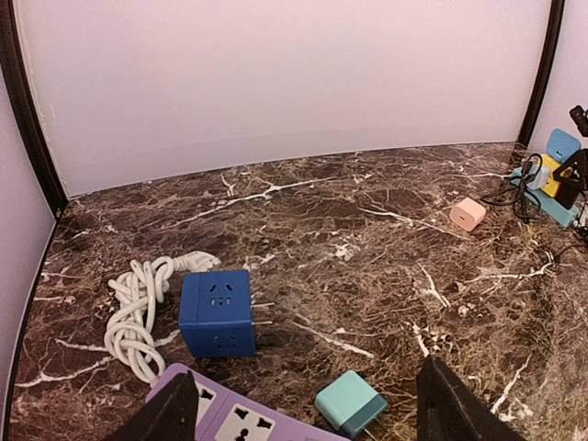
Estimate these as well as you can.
<question>If I poke the right side of the purple power strip, as seen in the image, does it move closer to the teal plug at (350, 403)?
a: no b: yes</question>
<answer>a</answer>
<question>Putting the dark-blue cube plug at (215, 303) into the spot the teal plug at (350, 403) currently occupies means moving it which way in the image, left or right?
a: left b: right</question>
<answer>b</answer>
<question>If the photo were flipped upside down, which of the dark-blue cube plug at (215, 303) or the purple power strip would end up nearer the top edge?
a: the dark-blue cube plug b: the purple power strip</question>
<answer>b</answer>
<question>In image coordinates where y increases downward, which object has the bigger y value: the purple power strip or the dark-blue cube plug at (215, 303)?
a: the dark-blue cube plug b: the purple power strip</question>
<answer>b</answer>
